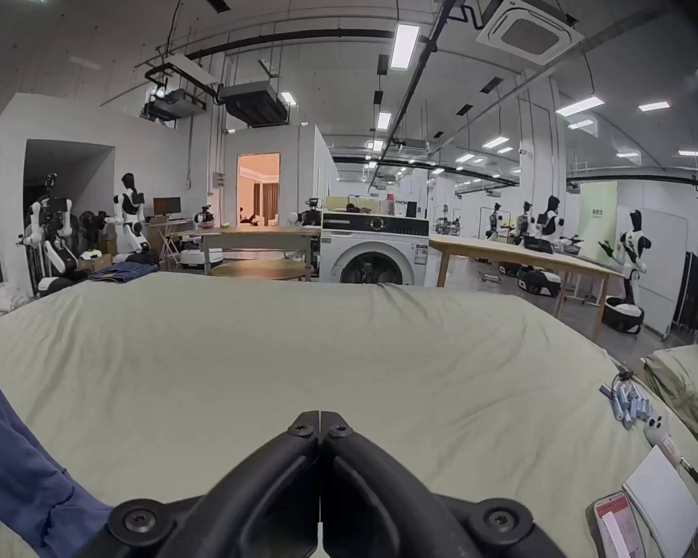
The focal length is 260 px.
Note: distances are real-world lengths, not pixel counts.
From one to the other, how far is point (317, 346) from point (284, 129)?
21.650 feet

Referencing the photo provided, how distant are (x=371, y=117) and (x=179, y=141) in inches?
236.73

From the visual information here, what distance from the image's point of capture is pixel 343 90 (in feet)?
23.575

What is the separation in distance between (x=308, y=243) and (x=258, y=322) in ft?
3.447

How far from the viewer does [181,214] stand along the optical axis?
5.152m

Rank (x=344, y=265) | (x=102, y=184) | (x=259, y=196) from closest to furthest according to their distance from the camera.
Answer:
(x=344, y=265)
(x=102, y=184)
(x=259, y=196)

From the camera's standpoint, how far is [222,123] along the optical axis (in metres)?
5.330

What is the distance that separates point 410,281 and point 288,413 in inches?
47.52

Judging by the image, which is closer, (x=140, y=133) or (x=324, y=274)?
(x=324, y=274)

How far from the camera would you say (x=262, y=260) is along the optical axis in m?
2.084

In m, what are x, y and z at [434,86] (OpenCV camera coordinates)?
(2.771, -5.912, 6.439)

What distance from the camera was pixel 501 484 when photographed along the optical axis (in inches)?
7.91

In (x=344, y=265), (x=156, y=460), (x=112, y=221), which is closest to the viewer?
(x=156, y=460)

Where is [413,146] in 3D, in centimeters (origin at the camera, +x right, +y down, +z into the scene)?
(214.8, -427.4, 768.8)

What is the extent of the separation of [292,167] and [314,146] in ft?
2.556

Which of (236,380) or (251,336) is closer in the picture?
(236,380)

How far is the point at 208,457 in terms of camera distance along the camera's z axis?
0.699ft

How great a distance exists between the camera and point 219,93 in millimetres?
4042

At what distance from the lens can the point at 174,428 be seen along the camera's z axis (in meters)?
0.239

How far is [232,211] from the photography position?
609.5cm

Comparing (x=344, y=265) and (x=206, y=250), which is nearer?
(x=344, y=265)

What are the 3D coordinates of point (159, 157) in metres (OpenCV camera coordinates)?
(-4.020, -2.795, 4.304)

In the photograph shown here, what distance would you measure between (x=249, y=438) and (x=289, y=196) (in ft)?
20.662
